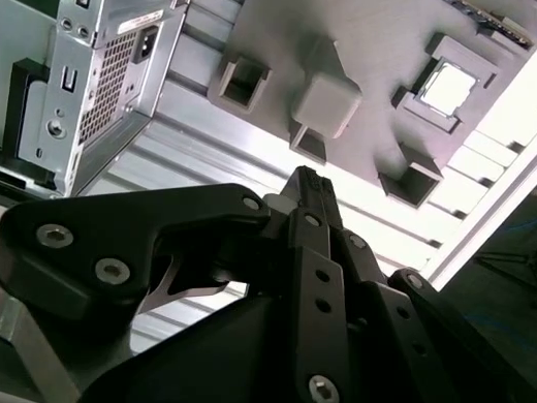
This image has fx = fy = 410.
Query: How wide must the gripper open to fit around the cpu seen at (451, 87)? No need to be exact.
Result: 34 millimeters
